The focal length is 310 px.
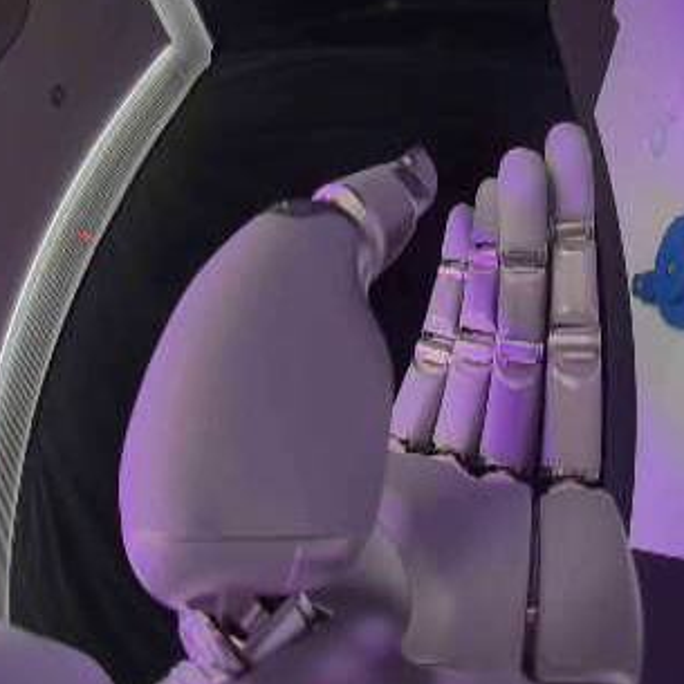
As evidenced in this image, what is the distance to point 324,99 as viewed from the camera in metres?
0.68

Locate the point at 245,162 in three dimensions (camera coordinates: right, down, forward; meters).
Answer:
(-0.259, -0.364, 0.713)

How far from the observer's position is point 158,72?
876mm

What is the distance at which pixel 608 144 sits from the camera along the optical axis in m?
0.23

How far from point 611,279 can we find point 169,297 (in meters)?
0.84

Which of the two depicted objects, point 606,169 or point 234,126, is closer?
point 606,169

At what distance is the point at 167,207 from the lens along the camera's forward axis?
30.73 inches

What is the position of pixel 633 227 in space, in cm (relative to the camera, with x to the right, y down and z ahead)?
(26.4, -7.1, 18.7)

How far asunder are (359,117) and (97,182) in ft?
3.06

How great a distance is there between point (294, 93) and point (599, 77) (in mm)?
747

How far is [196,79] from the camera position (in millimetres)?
982

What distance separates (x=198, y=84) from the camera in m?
0.96

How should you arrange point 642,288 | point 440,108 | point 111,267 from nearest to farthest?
point 642,288 < point 440,108 < point 111,267

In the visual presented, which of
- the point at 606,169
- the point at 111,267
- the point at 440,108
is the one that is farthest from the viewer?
the point at 111,267

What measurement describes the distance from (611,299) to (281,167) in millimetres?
677

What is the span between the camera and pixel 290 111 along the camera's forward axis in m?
0.71

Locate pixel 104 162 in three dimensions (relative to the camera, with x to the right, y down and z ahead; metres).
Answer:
(-0.863, -0.462, 0.819)

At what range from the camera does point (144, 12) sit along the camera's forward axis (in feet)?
2.57

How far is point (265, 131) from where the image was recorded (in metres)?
0.72

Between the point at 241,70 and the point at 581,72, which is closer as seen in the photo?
the point at 581,72

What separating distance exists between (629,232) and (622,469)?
175 millimetres

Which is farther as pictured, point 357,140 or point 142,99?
point 142,99

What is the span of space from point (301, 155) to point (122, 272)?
61.2 centimetres
